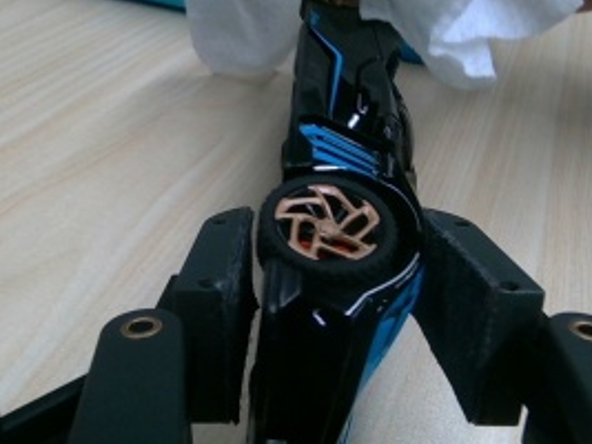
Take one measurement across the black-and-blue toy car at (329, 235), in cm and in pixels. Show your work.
True size ≈ 2.8 cm
Endpoints: (257, 233), (419, 239)
Size in the image = √((419 − 257)² + (239 − 233)²) = 162 px
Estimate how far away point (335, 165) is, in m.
0.094
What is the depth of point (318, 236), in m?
0.079
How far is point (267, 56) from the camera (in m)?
0.175
